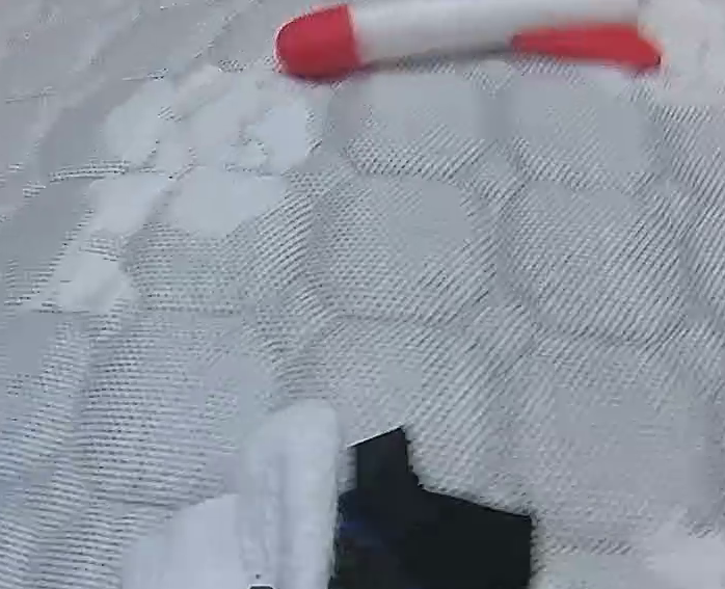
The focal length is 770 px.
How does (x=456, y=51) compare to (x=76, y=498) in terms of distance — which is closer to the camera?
(x=76, y=498)

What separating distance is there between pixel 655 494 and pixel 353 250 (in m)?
0.137

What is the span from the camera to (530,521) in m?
0.208

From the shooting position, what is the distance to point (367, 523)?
210 millimetres

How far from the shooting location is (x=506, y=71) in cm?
33.8

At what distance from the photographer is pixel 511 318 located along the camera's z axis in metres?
0.256

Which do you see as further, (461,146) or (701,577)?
(461,146)

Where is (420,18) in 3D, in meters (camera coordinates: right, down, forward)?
(0.027, -0.125, 0.330)

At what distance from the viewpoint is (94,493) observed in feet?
0.768

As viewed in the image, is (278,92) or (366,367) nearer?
(366,367)

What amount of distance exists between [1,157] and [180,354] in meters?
0.171

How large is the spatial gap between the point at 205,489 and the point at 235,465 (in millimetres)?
12

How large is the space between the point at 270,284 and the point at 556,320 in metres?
0.102

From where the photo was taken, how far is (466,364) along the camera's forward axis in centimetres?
24.7

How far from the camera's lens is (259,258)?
28.6cm

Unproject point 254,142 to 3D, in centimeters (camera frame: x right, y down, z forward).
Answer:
(-4.5, -6.6, 32.7)

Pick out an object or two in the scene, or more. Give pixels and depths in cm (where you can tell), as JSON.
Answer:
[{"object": "quilted mattress", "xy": [653, 306], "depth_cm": 25.2}, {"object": "white tissue", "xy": [290, 514]}]

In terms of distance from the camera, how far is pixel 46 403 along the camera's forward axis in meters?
0.258
